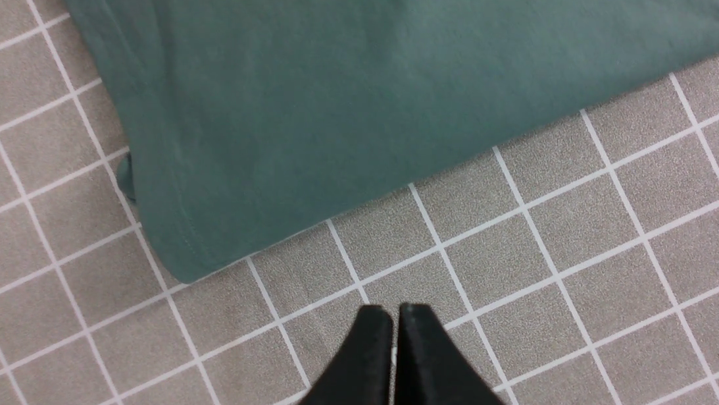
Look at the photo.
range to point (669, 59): 0.29 meters
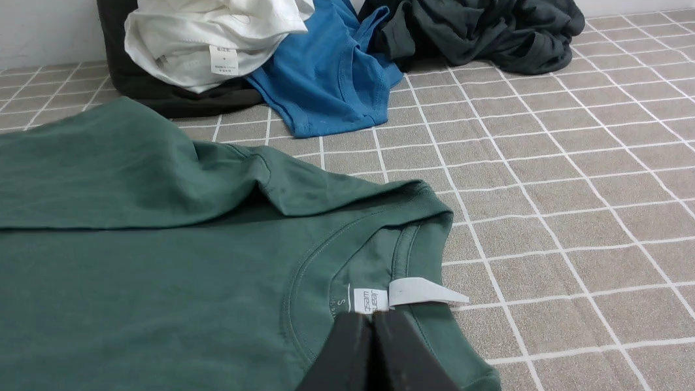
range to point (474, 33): 0.65 meters
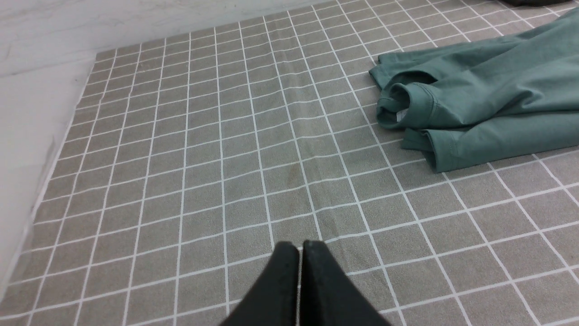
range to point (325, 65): 0.62 meters
